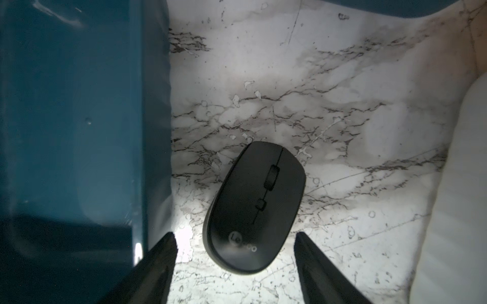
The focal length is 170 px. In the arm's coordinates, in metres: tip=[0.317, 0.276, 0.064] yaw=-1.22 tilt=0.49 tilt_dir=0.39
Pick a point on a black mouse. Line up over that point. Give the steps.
Black mouse: at (251, 215)
Where the gripper would land: (240, 229)
Offset right in the image ≈ 0.007 m
Offset up in the image ≈ 0.008 m
Image right, in the arm's axes = (cos(yaw), sin(yaw)) = (cos(-1.22), sin(-1.22)) = (0.344, -0.939)
Image up, in the arm's axes = (-sin(yaw), cos(yaw)) = (0.939, 0.344)
Move = offset right × image right + offset up × image up = 0.007 × (0.344, -0.939) + 0.008 × (0.939, 0.344) = (0.010, -0.004) m
Goal = tip + move = (0.317, 0.276) + (0.010, -0.004) = (0.327, 0.272) m
Distance to move = √(0.010² + (-0.004)²) = 0.011 m
Already lined up (within 0.02 m)? 0.011 < 0.02, so yes
